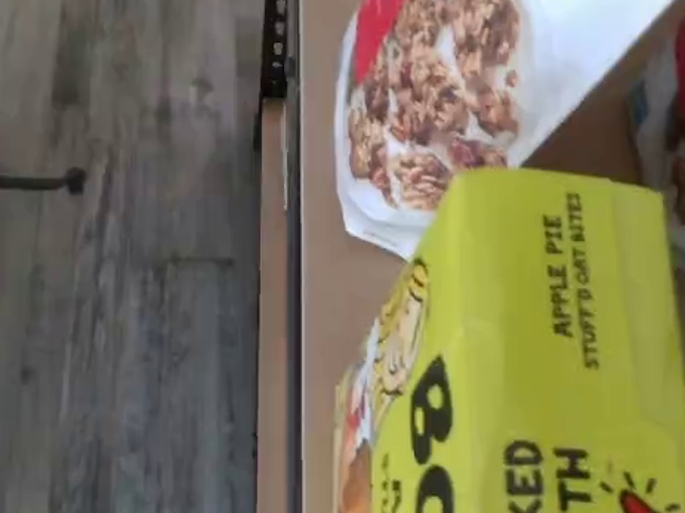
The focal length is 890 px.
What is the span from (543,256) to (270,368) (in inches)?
33.77

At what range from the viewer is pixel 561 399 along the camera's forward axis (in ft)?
0.56

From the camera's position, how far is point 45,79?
126.3 centimetres

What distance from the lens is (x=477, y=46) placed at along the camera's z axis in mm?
260

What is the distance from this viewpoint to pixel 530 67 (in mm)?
245

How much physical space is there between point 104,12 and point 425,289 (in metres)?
1.24

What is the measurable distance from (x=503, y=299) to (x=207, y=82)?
116.7cm

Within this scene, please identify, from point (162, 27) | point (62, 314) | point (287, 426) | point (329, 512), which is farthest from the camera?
point (162, 27)

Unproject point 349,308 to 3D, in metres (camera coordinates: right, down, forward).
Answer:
(0.003, 0.020, 0.344)

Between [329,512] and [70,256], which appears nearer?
[329,512]

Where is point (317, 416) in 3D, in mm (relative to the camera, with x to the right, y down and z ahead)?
(-9, 58, 323)

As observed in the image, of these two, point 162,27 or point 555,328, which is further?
point 162,27

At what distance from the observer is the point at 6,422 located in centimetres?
102.7

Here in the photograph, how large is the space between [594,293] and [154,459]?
91.5cm

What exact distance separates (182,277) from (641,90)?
0.83m

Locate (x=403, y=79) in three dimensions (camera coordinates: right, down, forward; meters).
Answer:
(0.020, -0.058, 0.297)

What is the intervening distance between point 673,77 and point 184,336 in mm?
828

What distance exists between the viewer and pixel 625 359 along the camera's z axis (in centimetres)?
17.5

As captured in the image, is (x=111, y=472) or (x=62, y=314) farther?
(x=62, y=314)

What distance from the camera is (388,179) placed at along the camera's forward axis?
31.9cm

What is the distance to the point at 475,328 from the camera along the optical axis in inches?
6.97

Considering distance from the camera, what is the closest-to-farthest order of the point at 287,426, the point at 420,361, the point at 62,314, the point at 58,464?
the point at 420,361
the point at 287,426
the point at 58,464
the point at 62,314

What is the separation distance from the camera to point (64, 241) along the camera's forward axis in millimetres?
1146
